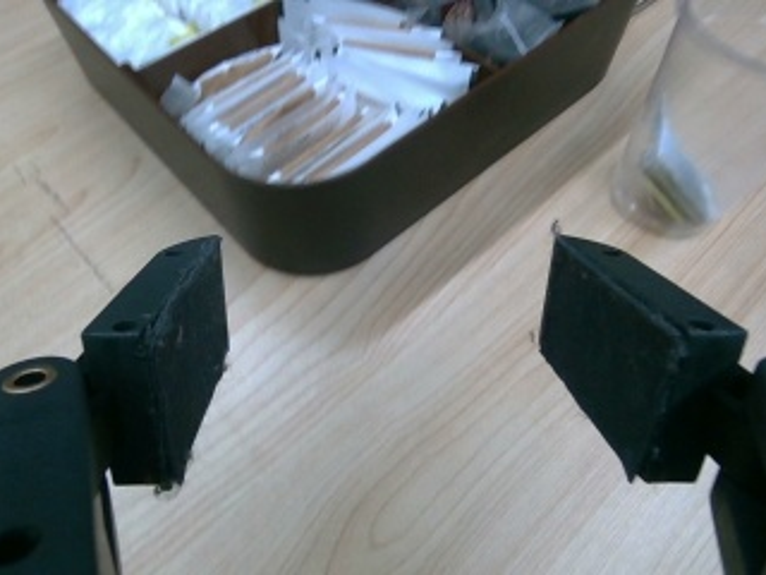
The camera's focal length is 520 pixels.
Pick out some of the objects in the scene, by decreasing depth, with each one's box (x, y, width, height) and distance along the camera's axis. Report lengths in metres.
white packet: [194, 46, 86, 52]; 0.238 m
white packet: [326, 24, 129, 36]; 0.237 m
white packet: [160, 74, 39, 46]; 0.231 m
tea bag packet: [445, 0, 118, 62]; 0.229 m
white packet: [338, 46, 141, 57]; 0.228 m
white packet: [326, 58, 122, 55]; 0.228 m
white packet: [239, 81, 103, 68]; 0.225 m
white packet: [182, 58, 117, 83]; 0.223 m
white packet: [206, 77, 112, 79]; 0.222 m
white packet: [227, 96, 130, 84]; 0.213 m
white packet: [304, 110, 124, 72]; 0.213 m
dark brown tray: [43, 0, 591, 273]; 0.208 m

